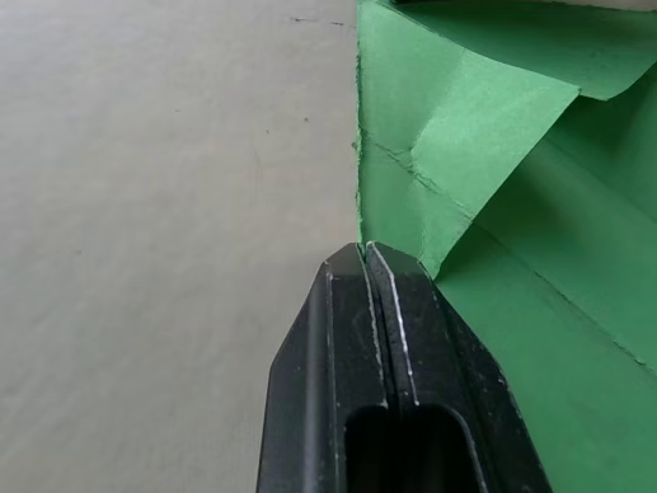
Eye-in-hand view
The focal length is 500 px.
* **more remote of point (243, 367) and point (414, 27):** point (414, 27)
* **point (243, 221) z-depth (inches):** 4.1
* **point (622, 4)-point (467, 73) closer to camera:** point (467, 73)
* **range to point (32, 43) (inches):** 4.7
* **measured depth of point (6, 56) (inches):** 4.6
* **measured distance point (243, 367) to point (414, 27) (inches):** 3.7
